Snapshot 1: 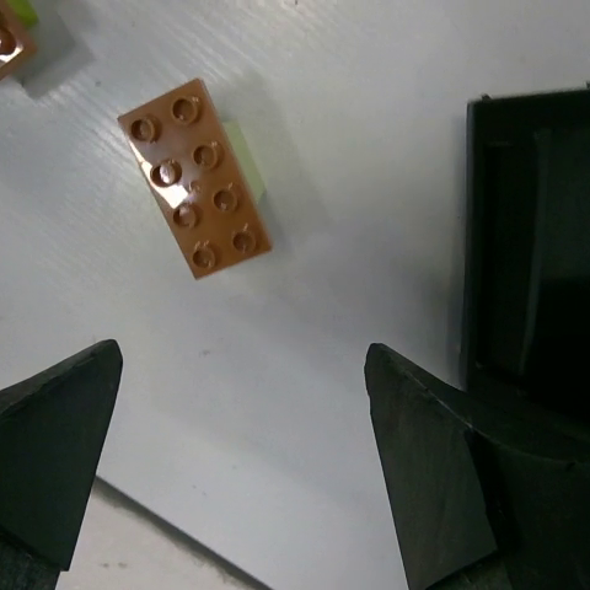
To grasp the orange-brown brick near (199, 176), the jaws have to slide left.
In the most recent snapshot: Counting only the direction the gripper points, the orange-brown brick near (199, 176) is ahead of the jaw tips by 6 cm.
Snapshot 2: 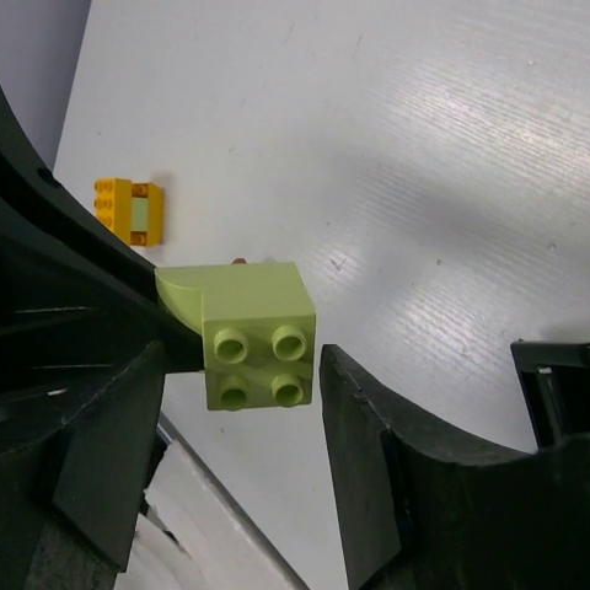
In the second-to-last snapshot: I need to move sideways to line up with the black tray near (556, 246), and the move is 13 cm to the right.
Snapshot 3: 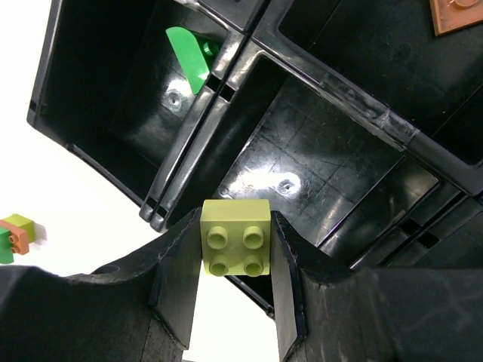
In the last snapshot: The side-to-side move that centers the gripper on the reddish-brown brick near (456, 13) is 12 cm to the right.
